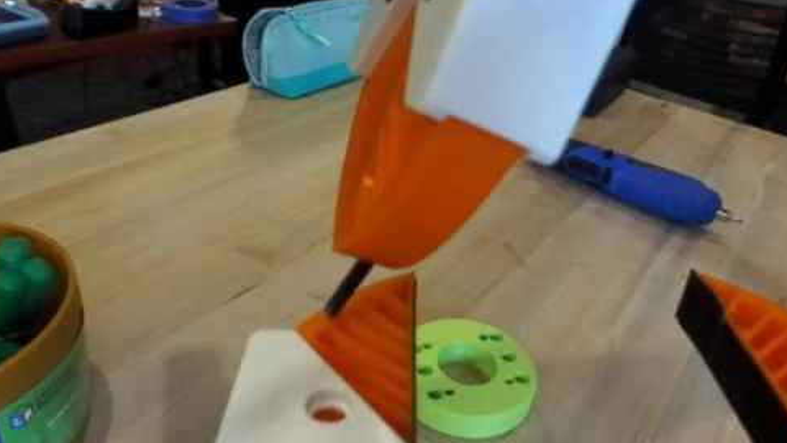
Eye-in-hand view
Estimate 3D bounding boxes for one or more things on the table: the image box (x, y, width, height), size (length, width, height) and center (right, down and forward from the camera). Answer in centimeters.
1. lime green plastic ring: [415, 318, 121, 120]; [8.4, 7.3, 2.0]; [5.0, 10.0, 37.1] cm

